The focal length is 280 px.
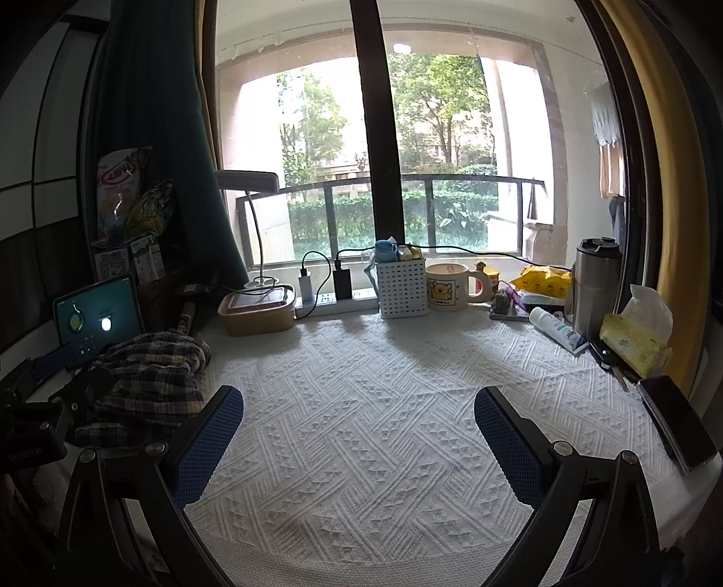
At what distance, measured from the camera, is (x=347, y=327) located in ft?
1.733

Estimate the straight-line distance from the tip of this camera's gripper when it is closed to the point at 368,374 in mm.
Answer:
258

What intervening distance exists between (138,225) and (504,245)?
230.1cm

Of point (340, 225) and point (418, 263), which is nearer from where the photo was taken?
point (418, 263)

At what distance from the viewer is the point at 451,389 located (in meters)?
0.323

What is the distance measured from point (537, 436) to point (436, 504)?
171 millimetres

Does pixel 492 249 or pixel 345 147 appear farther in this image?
pixel 492 249

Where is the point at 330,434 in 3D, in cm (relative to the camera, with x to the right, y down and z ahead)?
(-3.1, 13.5, 28.0)

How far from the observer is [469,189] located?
1859 millimetres

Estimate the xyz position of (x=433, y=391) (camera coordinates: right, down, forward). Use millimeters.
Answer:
(92, 101, 326)

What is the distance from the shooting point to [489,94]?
5.613 feet

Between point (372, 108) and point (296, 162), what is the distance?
161.0cm

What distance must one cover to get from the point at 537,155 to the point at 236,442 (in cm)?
247.1

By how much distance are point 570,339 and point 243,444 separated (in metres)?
0.475

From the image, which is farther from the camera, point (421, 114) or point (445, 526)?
point (421, 114)

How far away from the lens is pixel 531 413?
252mm

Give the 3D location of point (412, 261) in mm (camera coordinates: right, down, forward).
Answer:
(98, -89, 498)

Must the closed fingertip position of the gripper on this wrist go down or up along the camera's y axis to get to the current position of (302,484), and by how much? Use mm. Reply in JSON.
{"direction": "down", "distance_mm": 126}

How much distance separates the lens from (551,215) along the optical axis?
163.5cm

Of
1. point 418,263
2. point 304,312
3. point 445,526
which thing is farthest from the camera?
point 304,312

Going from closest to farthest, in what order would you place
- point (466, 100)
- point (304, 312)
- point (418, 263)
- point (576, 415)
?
point (576, 415) → point (418, 263) → point (304, 312) → point (466, 100)

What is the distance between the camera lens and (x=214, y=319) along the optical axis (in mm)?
611

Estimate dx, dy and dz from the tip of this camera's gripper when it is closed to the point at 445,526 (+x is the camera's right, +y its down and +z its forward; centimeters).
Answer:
(6.7, 13.3, 3.2)

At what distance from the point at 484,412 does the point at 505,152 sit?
2.619 meters

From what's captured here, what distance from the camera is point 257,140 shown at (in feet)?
5.967

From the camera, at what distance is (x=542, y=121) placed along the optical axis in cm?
140.3

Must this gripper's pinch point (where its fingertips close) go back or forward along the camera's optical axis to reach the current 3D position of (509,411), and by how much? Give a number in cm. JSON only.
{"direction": "back", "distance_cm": 4.8}
